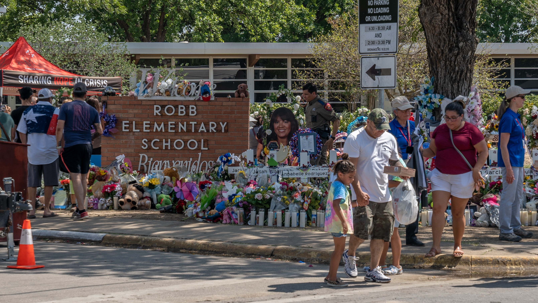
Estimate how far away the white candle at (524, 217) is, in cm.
1682.8
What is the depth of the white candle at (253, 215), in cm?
1693.7
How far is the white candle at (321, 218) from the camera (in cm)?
1662.5
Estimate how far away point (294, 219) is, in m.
16.61
